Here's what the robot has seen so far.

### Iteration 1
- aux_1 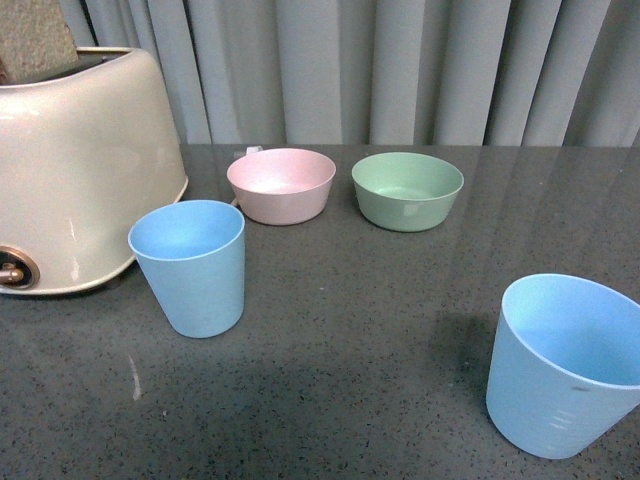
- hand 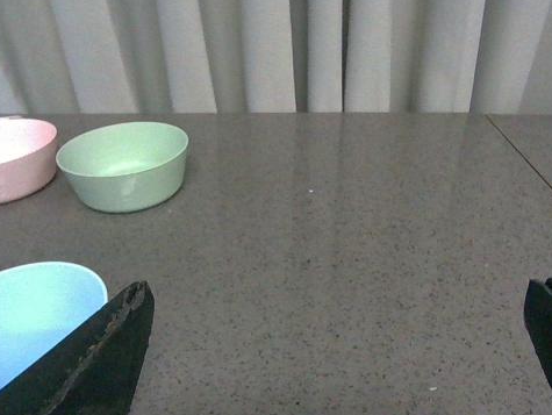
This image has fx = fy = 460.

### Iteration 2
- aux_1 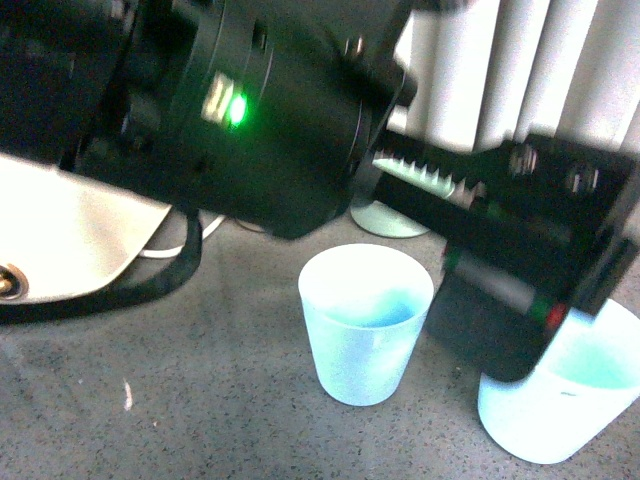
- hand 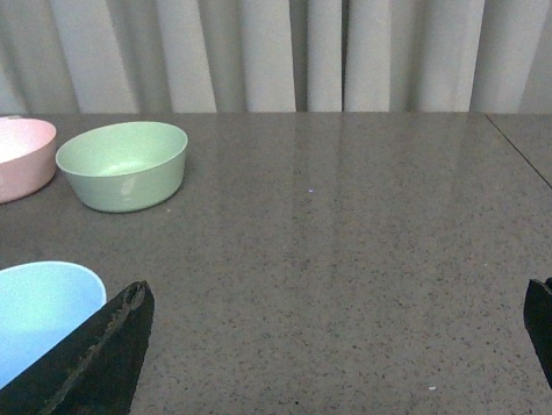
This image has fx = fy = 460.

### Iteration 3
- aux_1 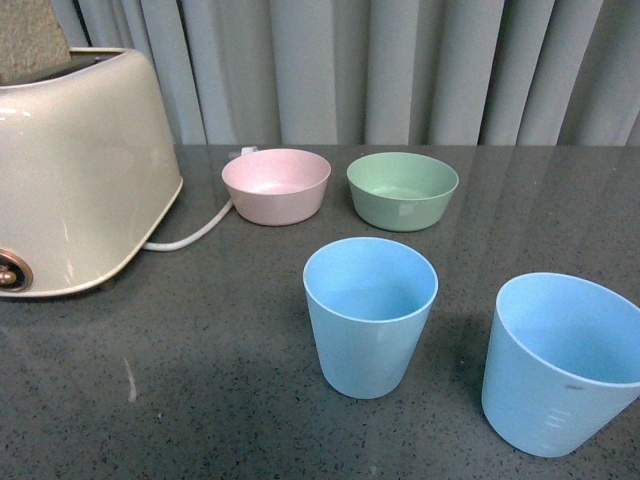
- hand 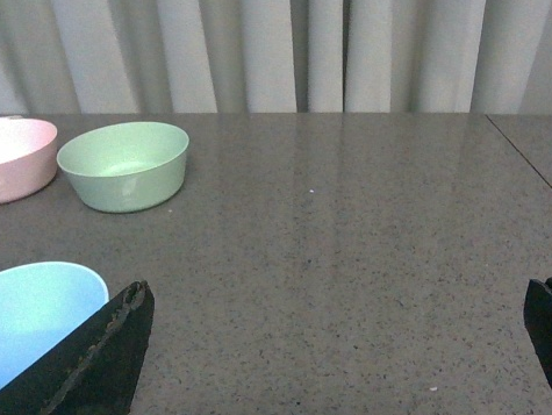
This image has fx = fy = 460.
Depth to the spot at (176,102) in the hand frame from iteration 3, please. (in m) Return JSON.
{"value_m": 0.625}
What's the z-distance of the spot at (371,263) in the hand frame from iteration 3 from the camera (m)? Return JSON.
{"value_m": 0.346}
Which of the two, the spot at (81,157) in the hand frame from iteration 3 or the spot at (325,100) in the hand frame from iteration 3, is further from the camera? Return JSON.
{"value": "spot at (325,100) in the hand frame from iteration 3"}
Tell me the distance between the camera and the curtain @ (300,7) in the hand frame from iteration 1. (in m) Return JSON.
{"value_m": 0.565}
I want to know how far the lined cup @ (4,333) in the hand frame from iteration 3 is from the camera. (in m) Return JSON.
{"value_m": 0.236}
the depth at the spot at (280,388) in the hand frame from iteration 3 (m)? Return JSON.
{"value_m": 0.258}
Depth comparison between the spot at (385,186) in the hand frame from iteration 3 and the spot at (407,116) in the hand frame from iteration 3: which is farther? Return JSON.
{"value": "spot at (407,116) in the hand frame from iteration 3"}
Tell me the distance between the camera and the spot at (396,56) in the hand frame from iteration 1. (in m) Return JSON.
{"value_m": 0.592}
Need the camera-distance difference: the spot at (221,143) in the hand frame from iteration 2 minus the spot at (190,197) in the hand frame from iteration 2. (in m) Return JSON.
{"value_m": 0.102}
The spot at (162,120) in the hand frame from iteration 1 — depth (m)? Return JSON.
{"value_m": 0.609}
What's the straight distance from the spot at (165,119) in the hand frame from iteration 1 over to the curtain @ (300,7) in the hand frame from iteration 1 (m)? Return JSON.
{"value_m": 0.225}
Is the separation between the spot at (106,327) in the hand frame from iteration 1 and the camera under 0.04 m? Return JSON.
{"value": false}
